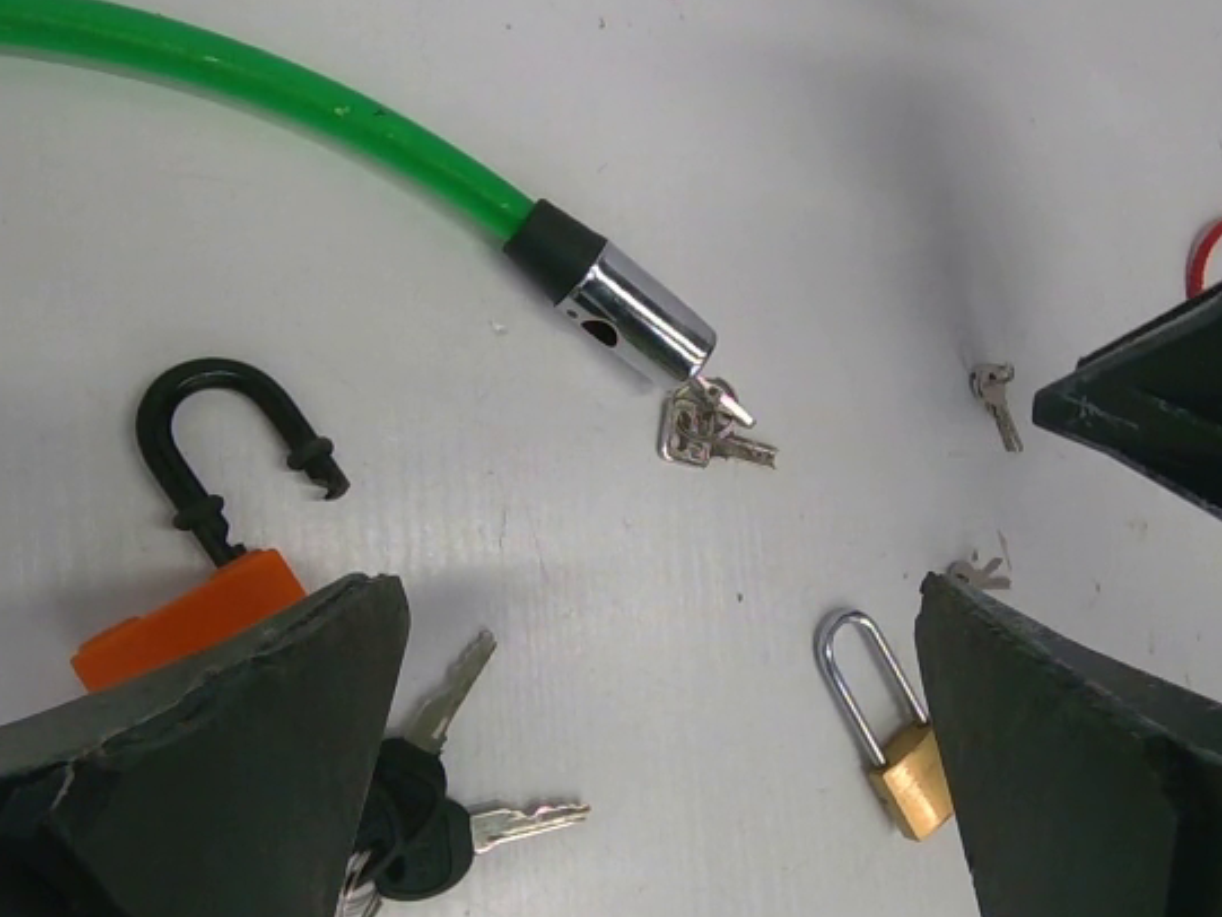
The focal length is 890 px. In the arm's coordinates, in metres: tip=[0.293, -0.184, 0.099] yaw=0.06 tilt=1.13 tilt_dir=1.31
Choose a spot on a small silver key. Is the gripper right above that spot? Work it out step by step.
Small silver key: pixel (500, 827)
Going straight down, the gripper lands at: (479, 604)
Gap right in the image ≈ 0.007 m
Gap up in the image ≈ -0.054 m
Image right, in the arm's axes = (cos(yaw), sin(yaw)) = (cos(0.06), sin(0.06)) = (0.998, 0.060)
Image up, in the arm's axes = (-sin(yaw), cos(yaw)) = (-0.060, 0.998)
Move = gap right × image right + gap up × image up = 0.007 × (0.998, 0.060) + (-0.054) × (-0.060, 0.998) = (0.010, -0.053) m
New position = tip + move = (0.293, -0.184) + (0.010, -0.053) = (0.303, -0.237) m
Distance to move = √(0.010² + (-0.053)²) = 0.054 m
Lined up (within 0.02 m)? 0.054 ≥ 0.02, so no
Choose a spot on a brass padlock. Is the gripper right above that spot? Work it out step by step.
Brass padlock: pixel (906, 771)
Going straight down, the gripper lands at: (479, 604)
Gap right in the image ≈ 0.135 m
Gap up in the image ≈ -0.049 m
Image right, in the arm's axes = (cos(yaw), sin(yaw)) = (cos(0.06), sin(0.06)) = (0.998, 0.060)
Image up, in the arm's axes = (-sin(yaw), cos(yaw)) = (-0.060, 0.998)
Move = gap right × image right + gap up × image up = 0.135 × (0.998, 0.060) + (-0.049) × (-0.060, 0.998) = (0.138, -0.041) m
New position = tip + move = (0.293, -0.184) + (0.138, -0.041) = (0.431, -0.225) m
Distance to move = √(0.138² + (-0.041)²) = 0.144 m
Lined up (within 0.02 m)? 0.144 ≥ 0.02, so no
